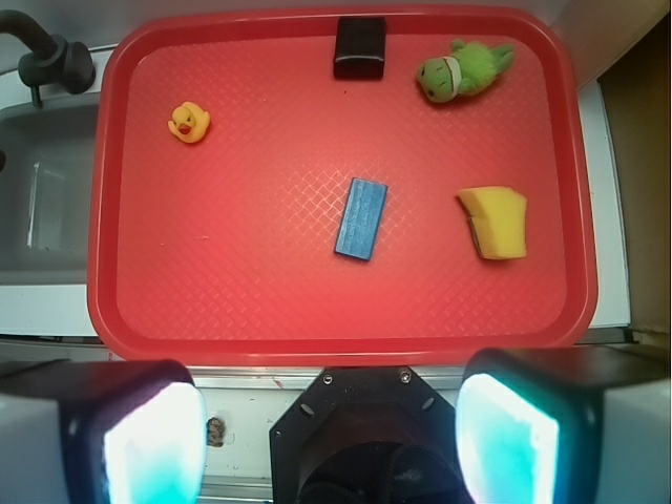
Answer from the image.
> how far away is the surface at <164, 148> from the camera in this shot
31.0cm
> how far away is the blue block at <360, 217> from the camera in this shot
27.8cm
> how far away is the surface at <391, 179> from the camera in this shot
29.2cm
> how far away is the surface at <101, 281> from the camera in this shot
29.1cm
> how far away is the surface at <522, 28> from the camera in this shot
28.8cm
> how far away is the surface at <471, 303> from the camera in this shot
28.0cm
